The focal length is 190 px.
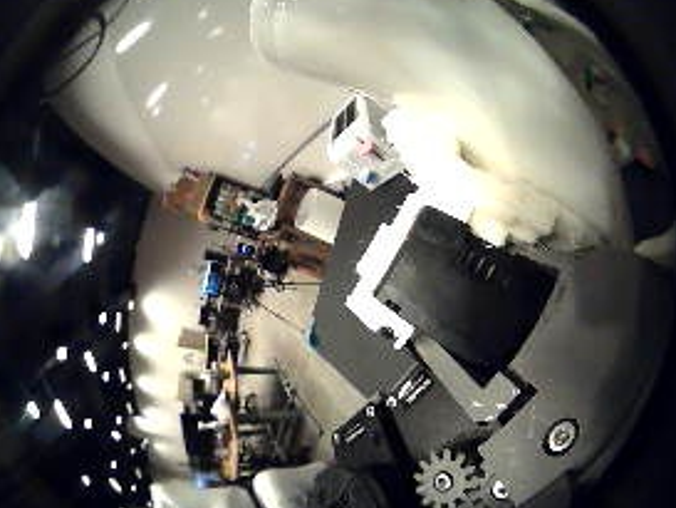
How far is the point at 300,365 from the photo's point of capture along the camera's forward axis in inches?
79.42

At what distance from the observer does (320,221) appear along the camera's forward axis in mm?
1123

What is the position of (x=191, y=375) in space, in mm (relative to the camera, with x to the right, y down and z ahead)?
(-4785, 3989, 4385)

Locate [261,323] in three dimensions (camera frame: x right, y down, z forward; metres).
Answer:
(-1.558, 1.412, 3.516)

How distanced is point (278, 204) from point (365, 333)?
1082 millimetres

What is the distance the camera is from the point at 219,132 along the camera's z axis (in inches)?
39.22

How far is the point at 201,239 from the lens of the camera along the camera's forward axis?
201.55 inches

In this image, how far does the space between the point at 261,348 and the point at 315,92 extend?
3.822 meters

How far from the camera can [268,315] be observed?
3.244m

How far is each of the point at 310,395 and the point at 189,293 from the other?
17.689 feet

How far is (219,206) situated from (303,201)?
0.597 m

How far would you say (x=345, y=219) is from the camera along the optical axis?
0.673 meters

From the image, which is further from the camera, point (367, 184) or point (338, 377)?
point (338, 377)

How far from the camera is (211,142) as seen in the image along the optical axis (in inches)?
44.62

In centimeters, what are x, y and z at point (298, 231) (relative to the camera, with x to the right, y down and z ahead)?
(-27.7, -15.7, 129.6)

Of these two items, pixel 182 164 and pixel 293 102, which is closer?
pixel 293 102

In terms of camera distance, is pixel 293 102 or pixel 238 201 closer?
pixel 293 102

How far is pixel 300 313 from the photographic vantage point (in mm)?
2338

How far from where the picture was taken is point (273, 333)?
288.5cm

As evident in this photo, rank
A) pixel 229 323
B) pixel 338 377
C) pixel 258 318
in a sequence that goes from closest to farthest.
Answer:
1. pixel 338 377
2. pixel 258 318
3. pixel 229 323

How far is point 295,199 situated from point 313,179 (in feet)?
0.864

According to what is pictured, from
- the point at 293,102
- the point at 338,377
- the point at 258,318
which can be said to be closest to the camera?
the point at 293,102

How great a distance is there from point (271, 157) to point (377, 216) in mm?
1086
